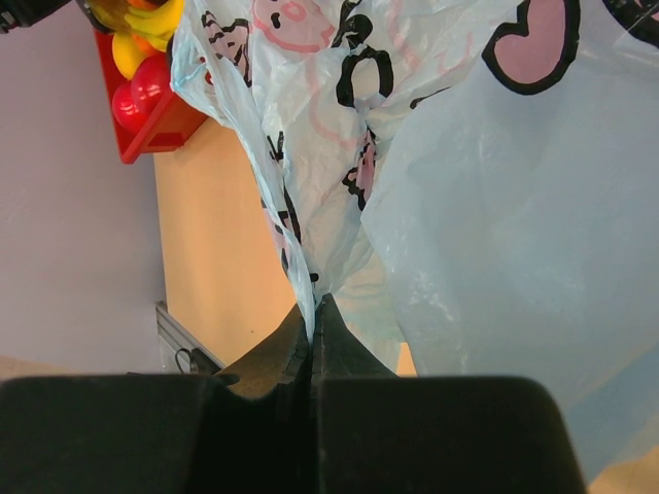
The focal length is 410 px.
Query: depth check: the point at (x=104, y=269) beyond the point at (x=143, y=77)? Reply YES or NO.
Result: YES
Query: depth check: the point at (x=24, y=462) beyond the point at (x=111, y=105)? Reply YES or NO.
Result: NO
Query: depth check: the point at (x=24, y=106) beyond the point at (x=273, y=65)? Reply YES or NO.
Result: YES
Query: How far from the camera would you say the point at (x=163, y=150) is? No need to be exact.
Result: 23 inches
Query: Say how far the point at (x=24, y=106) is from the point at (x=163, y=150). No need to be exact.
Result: 10 inches
